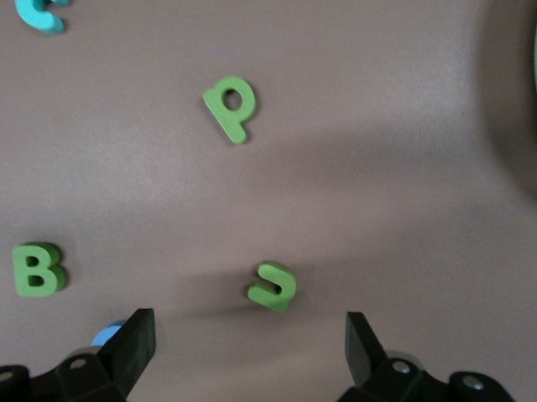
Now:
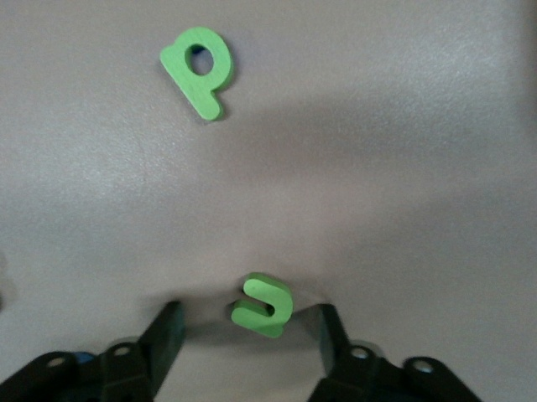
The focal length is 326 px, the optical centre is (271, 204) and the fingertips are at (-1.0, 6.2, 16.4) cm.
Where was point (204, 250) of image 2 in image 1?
[228, 242]
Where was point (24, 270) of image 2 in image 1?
[89, 254]
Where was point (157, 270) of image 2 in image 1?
[190, 256]
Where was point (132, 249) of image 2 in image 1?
[173, 239]
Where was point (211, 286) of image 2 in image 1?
[232, 270]
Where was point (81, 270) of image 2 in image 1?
[133, 254]
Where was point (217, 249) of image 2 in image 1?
[239, 242]
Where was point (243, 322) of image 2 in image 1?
[257, 298]
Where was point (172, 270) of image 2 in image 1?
[202, 257]
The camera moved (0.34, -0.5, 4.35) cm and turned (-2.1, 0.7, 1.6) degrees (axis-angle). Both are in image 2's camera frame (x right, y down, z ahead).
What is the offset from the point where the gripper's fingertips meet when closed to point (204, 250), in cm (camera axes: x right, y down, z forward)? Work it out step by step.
Match in image 1: (228, 242)
Lens distortion: small
Corrected for the turn = (228, 242) rotated by (2.1, -0.7, -1.6) degrees = (225, 231)
Disparity in x = 225 − 204 = 21 px
Pixels from centre = 225 − 271 = -46 px
Depth = (focal length × move right − pixels from centre × move ahead) ÷ disparity = (326 × 0.34 − (-46) × 4.35) ÷ 21 = (110.84 − (-200.1)) ÷ 21 = 310.94 ÷ 21 = 14.8 cm
Right of the camera = (x − centre x) × depth ÷ focal length = (204 − 271) × 14.8 ÷ 326 = -3.0 cm
Down from the camera = (y − centre y) × depth ÷ focal length = (250 − 204) × 14.8 ÷ 326 = 2.1 cm
From the fingertips = (right, down, depth) − fingertips = (-3.0, 2.1, 14.8) − (-1.0, 6.2, 16.4) = (-2.0, -4.1, -1.6) cm
Would the fingertips close on that exact spot? no
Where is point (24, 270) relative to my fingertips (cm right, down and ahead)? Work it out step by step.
Match in image 1: (89, 254)
Lens distortion: small
Corrected for the turn = (89, 254) rotated by (2.1, -0.7, -1.6) degrees = (86, 247)
Disparity in x = 86 − 24 = 62 px
Pixels from centre = 86 − 271 = -185 px
Depth = (focal length × move right − pixels from centre × move ahead) ÷ disparity = (326 × 0.34 − (-185) × 4.35) ÷ 62 = (110.84 − (-804.75)) ÷ 62 = 915.59 ÷ 62 = 14.8 cm
Right of the camera = (x − centre x) × depth ÷ focal length = (24 − 271) × 14.8 ÷ 326 = -11.2 cm
Down from the camera = (y − centre y) × depth ÷ focal length = (270 − 204) × 14.8 ÷ 326 = 3.0 cm
From the fingertips = (right, down, depth) − fingertips = (-11.2, 3.0, 14.8) − (-1.0, 6.2, 16.4) = (-10.2, -3.2, -1.6) cm
Would the fingertips close on that exact spot? no
